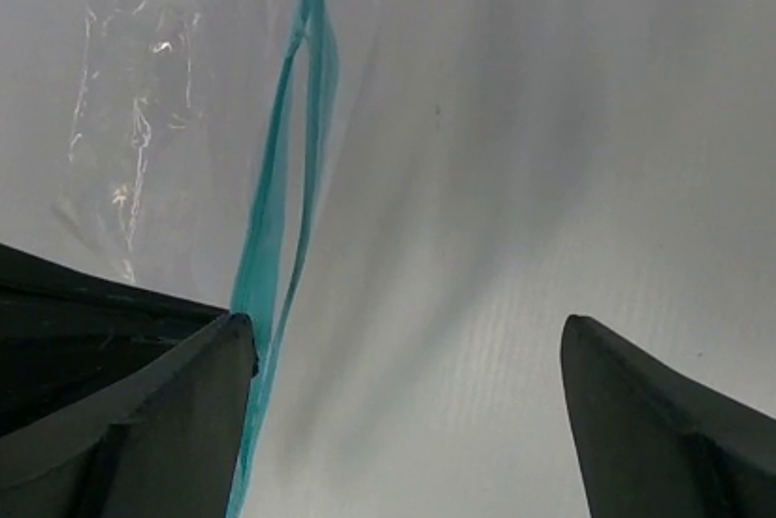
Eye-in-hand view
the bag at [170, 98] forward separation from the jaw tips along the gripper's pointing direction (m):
0.160
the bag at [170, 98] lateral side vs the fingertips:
left
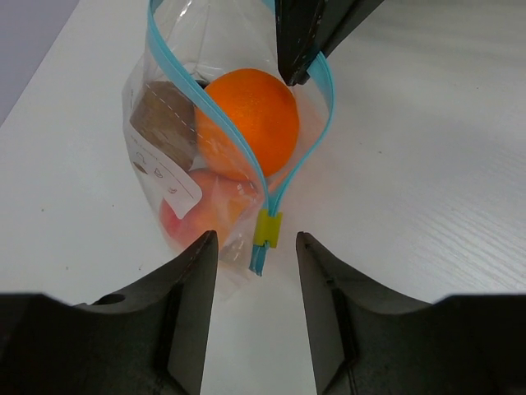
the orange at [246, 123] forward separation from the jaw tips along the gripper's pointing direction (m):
0.079
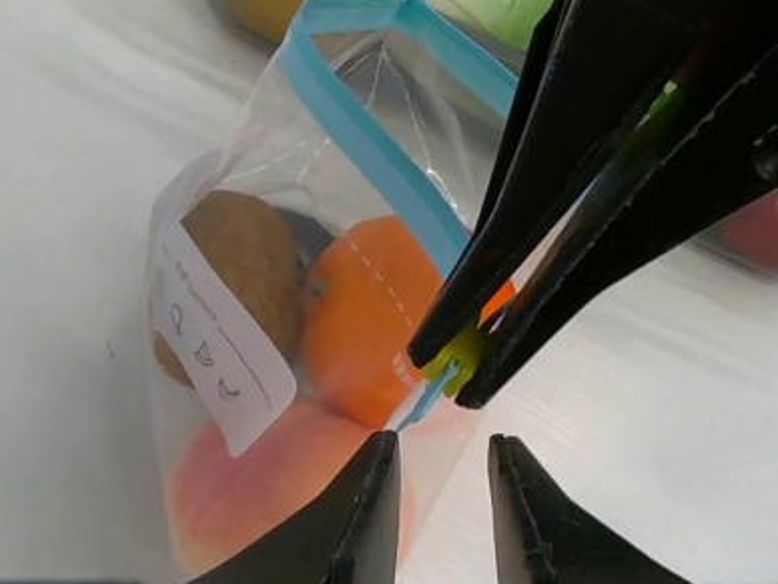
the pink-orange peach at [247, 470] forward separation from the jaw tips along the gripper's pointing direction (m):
0.039
